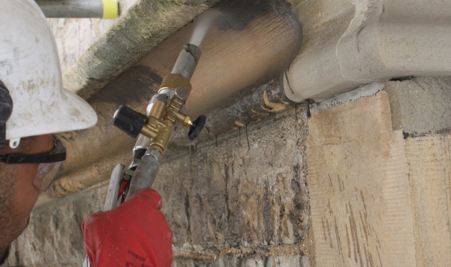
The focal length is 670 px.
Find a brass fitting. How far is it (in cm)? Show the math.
Location: (166, 114)
Opposite edges: (153, 148), (180, 75)
Apparent size = sqrt((180 - 153)^2 + (148 - 75)^2) = 78 px
True size ≈ 10.2 cm
Distance = focal length * true size / apparent size = 670 * 10.2 / 78 = 87.6 cm
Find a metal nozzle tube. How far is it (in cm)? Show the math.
Location: (187, 61)
Opposite edges: (180, 74), (194, 45)
Apparent size = sqrt((194 - 180)^2 + (74 - 45)^2) = 32 px
True size ≈ 4.4 cm
Distance = focal length * true size / apparent size = 670 * 4.4 / 32 = 92.1 cm
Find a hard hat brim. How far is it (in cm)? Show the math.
Location: (55, 118)
Opposite edges: (7, 131), (92, 108)
Apparent size = sqrt((92 - 7)^2 + (131 - 108)^2) = 88 px
True size ≈ 11.6 cm
Distance = focal length * true size / apparent size = 670 * 11.6 / 88 = 88.3 cm
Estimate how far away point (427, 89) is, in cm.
78.9
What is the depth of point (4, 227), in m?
0.881
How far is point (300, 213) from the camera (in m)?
0.891
